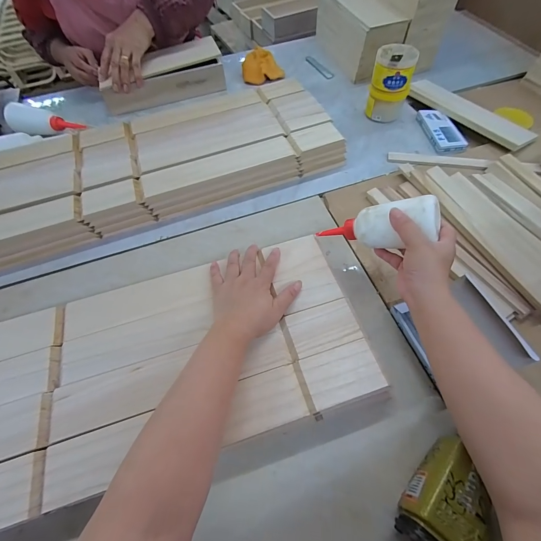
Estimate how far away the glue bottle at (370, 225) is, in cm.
37.5
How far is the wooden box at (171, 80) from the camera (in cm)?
67.6
